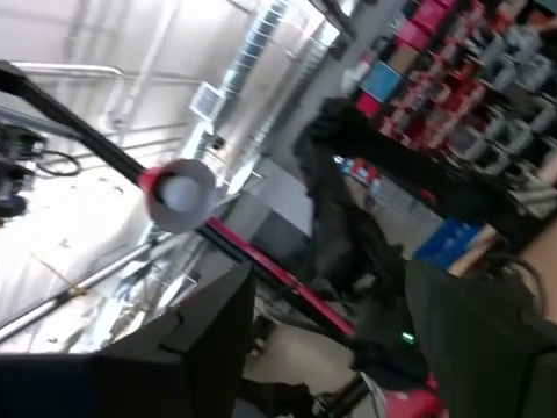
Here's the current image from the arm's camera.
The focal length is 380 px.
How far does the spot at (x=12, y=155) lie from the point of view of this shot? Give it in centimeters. 248.3
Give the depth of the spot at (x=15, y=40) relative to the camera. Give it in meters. 2.236
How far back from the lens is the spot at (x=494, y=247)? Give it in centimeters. 67.3
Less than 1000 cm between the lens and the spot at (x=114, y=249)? yes
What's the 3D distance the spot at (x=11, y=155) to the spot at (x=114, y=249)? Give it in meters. 2.253
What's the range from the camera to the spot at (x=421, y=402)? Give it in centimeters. 53.9
